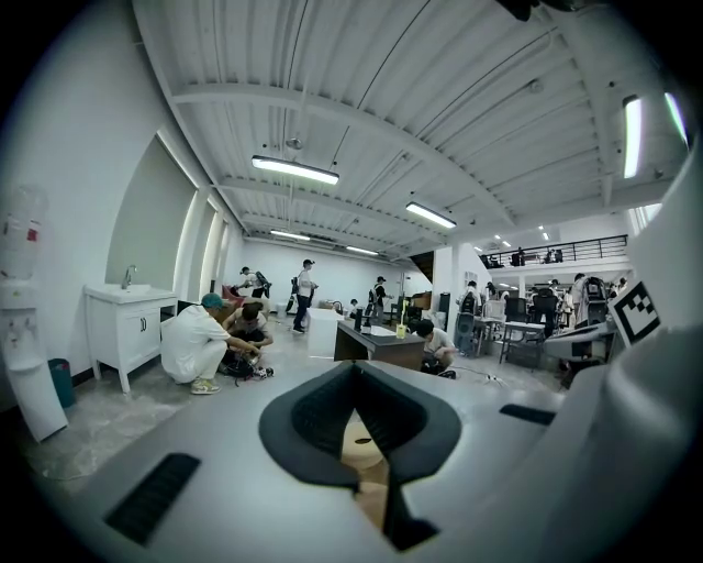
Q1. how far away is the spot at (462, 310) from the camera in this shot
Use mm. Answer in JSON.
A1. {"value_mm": 3016}

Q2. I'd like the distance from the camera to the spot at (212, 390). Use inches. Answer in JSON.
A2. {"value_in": 41.0}

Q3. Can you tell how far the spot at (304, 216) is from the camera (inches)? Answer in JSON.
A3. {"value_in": 158.9}

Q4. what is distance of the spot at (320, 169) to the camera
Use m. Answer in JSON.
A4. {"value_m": 1.897}

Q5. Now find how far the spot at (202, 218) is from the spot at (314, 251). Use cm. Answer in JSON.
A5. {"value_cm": 298.8}

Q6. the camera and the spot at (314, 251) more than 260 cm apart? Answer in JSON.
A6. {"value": true}

